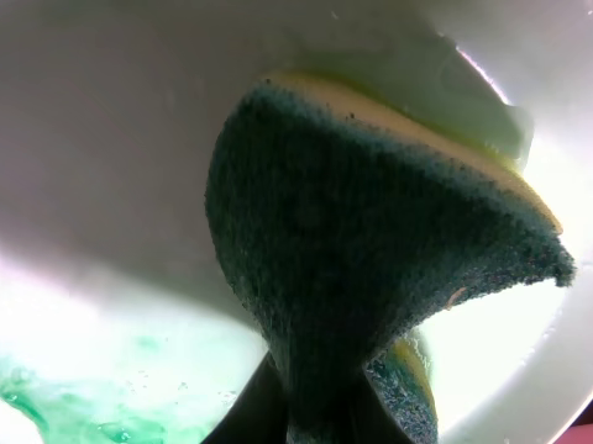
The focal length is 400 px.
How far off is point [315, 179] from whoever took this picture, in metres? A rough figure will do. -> ~0.07 metres
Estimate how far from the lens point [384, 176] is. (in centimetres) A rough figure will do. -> ~7 centimetres
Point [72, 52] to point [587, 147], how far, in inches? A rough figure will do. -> ~4 inches
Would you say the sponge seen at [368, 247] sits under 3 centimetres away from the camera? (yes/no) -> No
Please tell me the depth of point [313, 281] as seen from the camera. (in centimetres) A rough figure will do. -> ~8 centimetres
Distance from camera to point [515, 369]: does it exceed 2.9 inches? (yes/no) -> Yes
